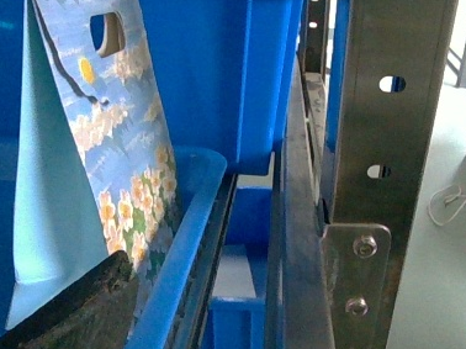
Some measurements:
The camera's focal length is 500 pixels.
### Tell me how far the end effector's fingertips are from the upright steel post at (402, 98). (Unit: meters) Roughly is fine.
About 0.15 m.

